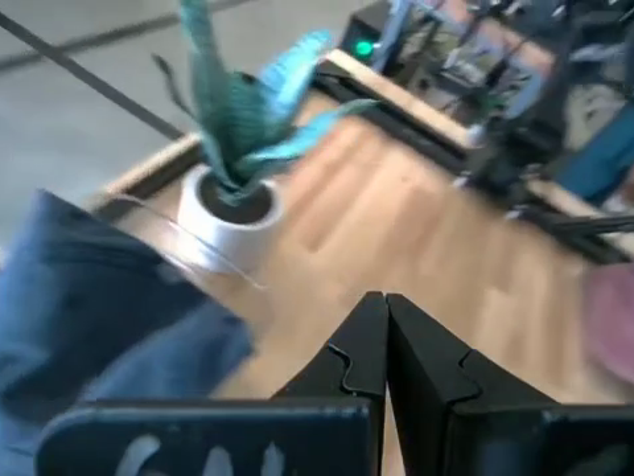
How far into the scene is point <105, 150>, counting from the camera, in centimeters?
154.4 cm

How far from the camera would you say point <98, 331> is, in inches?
11.2 in

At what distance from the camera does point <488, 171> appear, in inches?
27.7 in

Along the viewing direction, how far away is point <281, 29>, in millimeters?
2829 mm

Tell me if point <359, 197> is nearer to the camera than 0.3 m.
No

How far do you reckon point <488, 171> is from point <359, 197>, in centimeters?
25.3 cm

